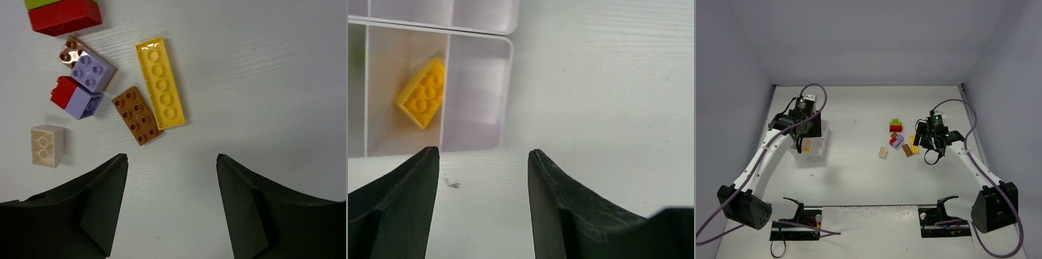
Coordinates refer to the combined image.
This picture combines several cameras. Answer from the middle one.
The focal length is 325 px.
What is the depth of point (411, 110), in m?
0.290
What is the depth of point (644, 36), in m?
0.318
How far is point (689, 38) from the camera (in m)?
0.318
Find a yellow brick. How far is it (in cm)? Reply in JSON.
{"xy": [423, 93], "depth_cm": 29.1}
